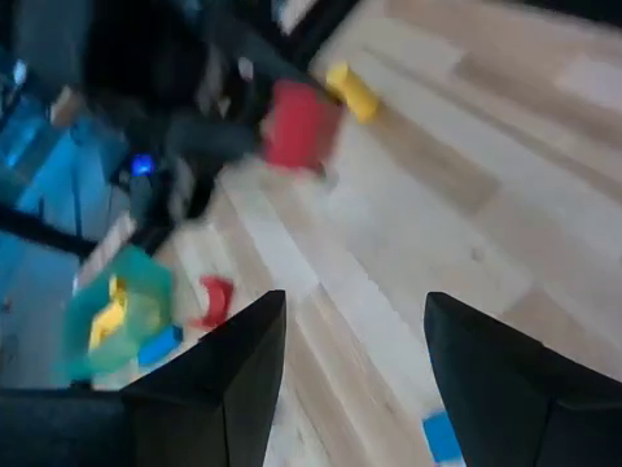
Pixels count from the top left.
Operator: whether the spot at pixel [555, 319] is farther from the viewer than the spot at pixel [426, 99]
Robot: no
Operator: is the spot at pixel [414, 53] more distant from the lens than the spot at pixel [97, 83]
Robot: yes
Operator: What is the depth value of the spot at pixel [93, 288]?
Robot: ~25.4 inches
